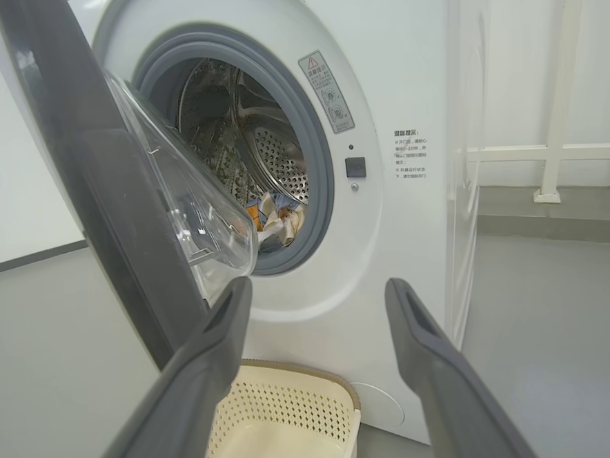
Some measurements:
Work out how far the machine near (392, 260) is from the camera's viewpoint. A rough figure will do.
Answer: Approx. 39 centimetres
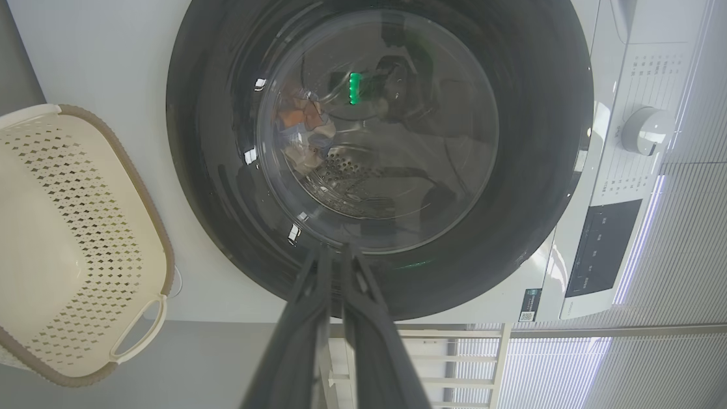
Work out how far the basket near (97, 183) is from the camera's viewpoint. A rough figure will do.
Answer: Approx. 41 centimetres
